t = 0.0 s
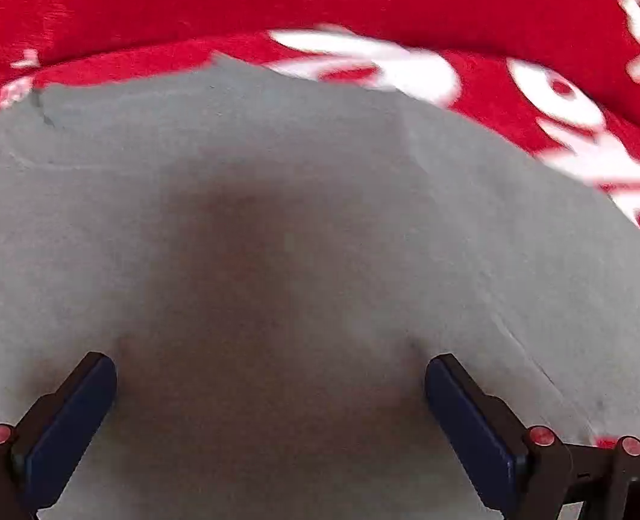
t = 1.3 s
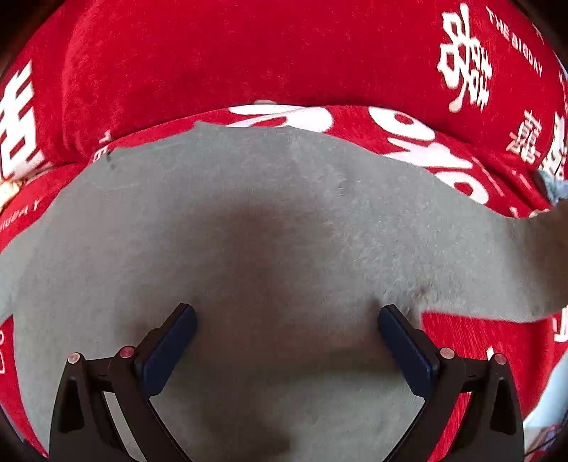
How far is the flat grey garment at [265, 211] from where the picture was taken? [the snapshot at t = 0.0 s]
About 155 millimeters from the camera.
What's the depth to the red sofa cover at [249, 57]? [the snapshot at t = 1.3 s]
About 179 millimeters.
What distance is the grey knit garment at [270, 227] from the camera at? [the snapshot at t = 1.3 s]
Roughly 151 millimeters from the viewpoint.
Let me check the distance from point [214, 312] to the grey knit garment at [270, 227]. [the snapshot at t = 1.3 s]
It's about 68 millimeters.
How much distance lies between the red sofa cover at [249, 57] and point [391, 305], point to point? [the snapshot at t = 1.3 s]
It's about 271 millimeters.
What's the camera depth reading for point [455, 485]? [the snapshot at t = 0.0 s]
About 111 millimeters from the camera.
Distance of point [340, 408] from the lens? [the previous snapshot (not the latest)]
Looks like 121 millimeters.
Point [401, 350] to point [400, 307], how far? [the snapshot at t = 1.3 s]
It's about 49 millimeters.
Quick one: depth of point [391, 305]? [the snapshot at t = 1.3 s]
It's 108 millimeters away.
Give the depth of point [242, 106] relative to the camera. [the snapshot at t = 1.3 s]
246 millimeters.
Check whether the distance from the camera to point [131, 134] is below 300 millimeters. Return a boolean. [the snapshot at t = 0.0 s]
true
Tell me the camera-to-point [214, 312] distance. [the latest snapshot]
121 millimeters or so.
